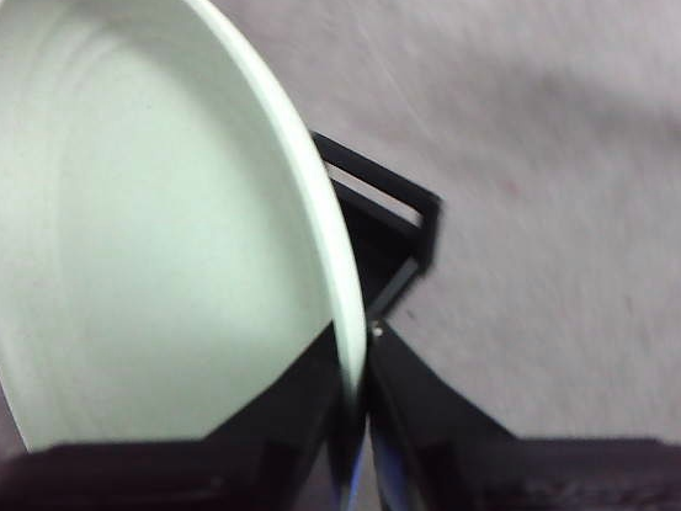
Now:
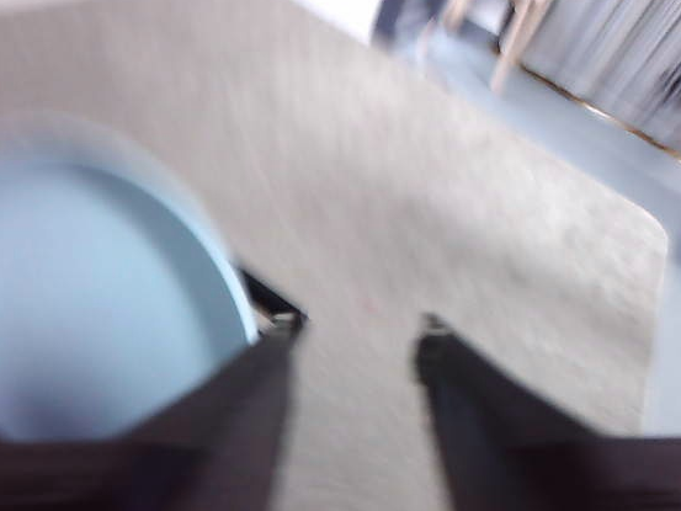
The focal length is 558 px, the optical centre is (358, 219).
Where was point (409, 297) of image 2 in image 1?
[554, 174]
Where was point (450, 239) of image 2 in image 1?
[598, 108]
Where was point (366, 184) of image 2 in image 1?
[499, 67]
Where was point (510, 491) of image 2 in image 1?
on the gripper
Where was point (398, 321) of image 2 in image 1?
[543, 199]
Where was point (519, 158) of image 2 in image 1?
out of view
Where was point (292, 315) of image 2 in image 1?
[429, 202]
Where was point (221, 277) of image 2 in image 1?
moved
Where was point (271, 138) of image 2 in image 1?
[397, 41]
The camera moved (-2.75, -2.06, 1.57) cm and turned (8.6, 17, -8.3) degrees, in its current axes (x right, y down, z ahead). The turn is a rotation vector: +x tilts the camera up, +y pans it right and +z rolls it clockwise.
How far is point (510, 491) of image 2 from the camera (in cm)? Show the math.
Same point in image 1: it moves with the camera, so can't triangulate
Depth by eye: about 7.8 cm
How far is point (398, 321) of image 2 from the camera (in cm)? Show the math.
Same point in image 1: (543, 199)
Lens distortion: small
Corrected for the turn = (543, 199) rotated by (-8.6, -17, 8.3) degrees = (367, 296)
Shift in x = 367 - 398 = -31 px
Pixels from centre = 367 - 358 = 9 px
Depth = (focal length * move right - pixels from centre * move ahead) / shift = (558 * (-2.75) - 9 * 1.57) / (-31) = (-1534.5 - 14.13) / (-31) = -1548.63 / (-31) = 50.0 cm
